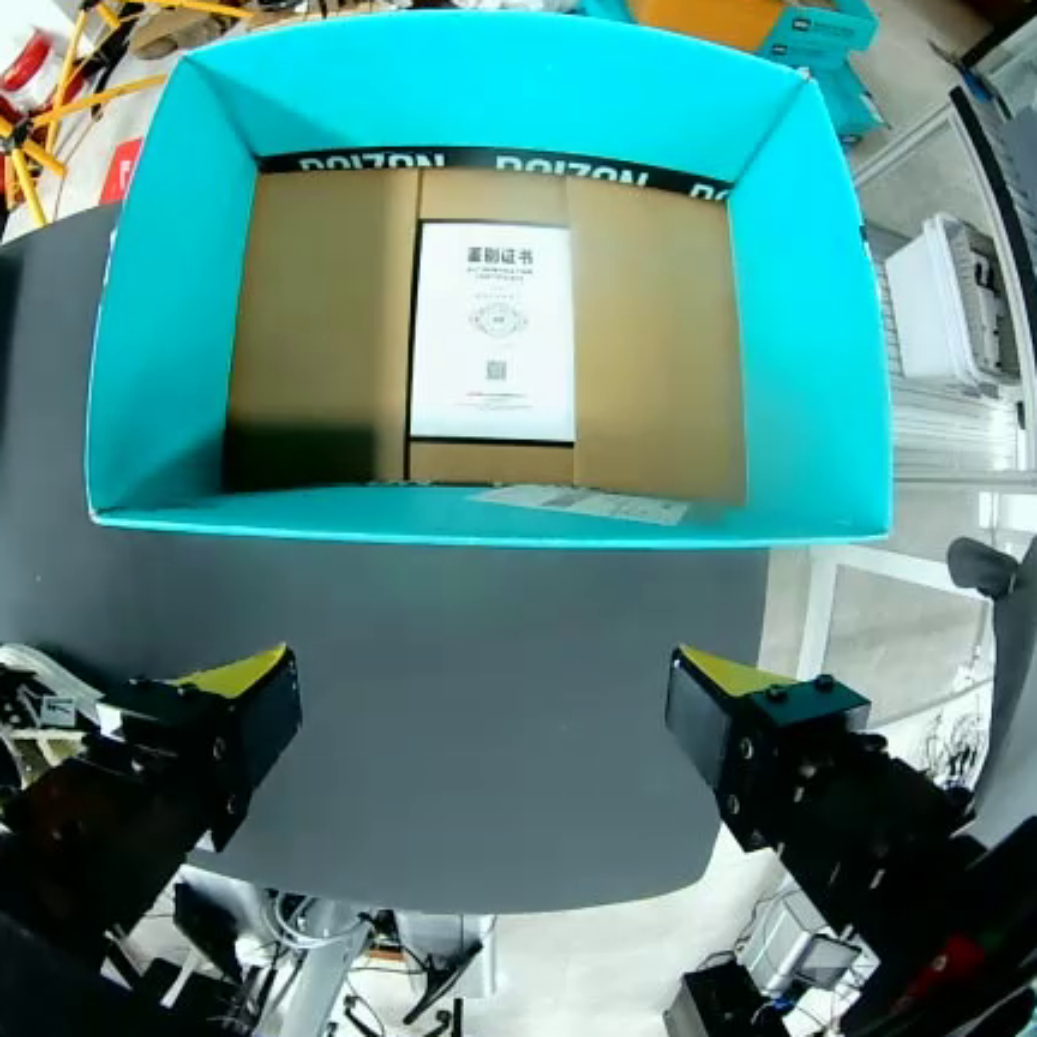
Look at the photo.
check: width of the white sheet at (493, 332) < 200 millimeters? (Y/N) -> Y
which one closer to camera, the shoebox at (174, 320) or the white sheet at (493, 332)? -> the shoebox
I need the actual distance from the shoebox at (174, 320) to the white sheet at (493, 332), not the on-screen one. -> 21.6 centimeters
